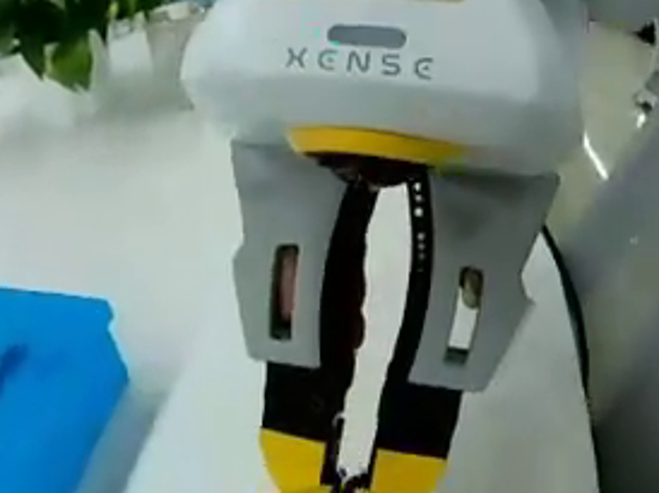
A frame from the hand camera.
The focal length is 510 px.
In this image, the depth of pixel (390, 292) is roughly 0.33 m.
In this image, the depth of pixel (58, 30) is roughly 0.54 m.
In this image, the depth of pixel (503, 8) is roughly 0.06 m.
In this image, the depth of pixel (210, 270) is roughly 0.36 m.
In this image, the depth of pixel (119, 311) is roughly 0.33 m.
In this image, the depth of pixel (68, 236) is roughly 0.41 m.
The estimated depth of pixel (347, 102) from the camera is 0.06 m.
Measured in 3D, the distance from pixel (503, 8) to pixel (58, 30) is 0.65 m.
